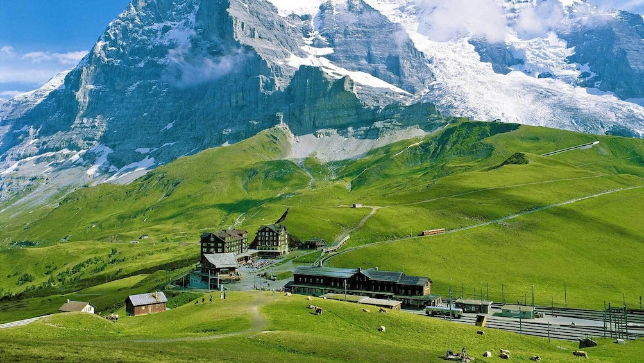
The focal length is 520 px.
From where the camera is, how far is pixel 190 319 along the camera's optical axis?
77938 millimetres

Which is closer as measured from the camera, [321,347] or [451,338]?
[321,347]

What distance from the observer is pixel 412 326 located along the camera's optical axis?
248ft

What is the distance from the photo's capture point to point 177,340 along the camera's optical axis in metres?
59.0

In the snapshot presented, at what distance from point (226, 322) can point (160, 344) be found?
1841 centimetres

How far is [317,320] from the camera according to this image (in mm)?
75938

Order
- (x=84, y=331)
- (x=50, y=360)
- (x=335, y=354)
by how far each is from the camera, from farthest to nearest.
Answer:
(x=84, y=331) → (x=335, y=354) → (x=50, y=360)

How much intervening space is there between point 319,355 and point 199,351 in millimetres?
12784

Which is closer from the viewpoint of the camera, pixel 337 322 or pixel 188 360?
pixel 188 360

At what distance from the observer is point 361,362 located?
5300 centimetres

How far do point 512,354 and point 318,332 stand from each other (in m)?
24.5

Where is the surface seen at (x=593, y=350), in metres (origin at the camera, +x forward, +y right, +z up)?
(74.00, 38.69, -24.03)

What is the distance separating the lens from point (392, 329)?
74.1 metres

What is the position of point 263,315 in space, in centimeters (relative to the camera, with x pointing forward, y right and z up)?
(7662, -856, -1968)

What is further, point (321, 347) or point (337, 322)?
point (337, 322)

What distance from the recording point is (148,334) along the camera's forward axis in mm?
68938

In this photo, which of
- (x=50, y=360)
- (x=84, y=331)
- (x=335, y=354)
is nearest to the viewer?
(x=50, y=360)

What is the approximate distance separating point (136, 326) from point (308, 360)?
3941cm

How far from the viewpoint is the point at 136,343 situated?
5416 cm

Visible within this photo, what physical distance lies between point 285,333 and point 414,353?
15.6m

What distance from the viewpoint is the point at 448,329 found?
249 ft

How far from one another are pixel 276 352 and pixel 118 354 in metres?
16.6

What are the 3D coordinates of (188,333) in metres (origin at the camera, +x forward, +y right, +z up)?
(66.69, -17.17, -19.43)
